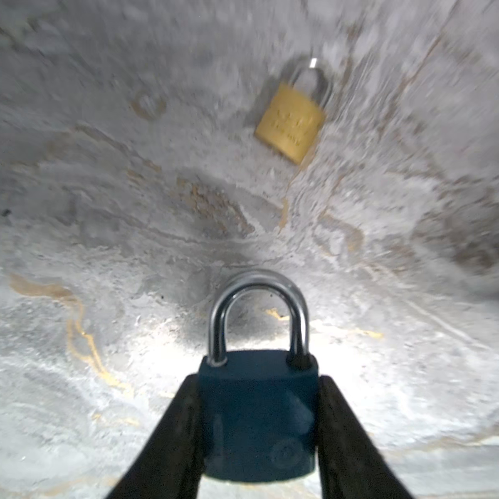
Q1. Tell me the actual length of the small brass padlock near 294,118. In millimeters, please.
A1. It comes to about 45 millimetres.

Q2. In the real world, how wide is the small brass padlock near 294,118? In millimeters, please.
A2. I'd estimate 24 millimetres.

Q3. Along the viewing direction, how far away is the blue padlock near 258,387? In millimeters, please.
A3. 78 millimetres, roughly.

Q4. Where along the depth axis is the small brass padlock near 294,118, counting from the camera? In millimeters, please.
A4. 120 millimetres.

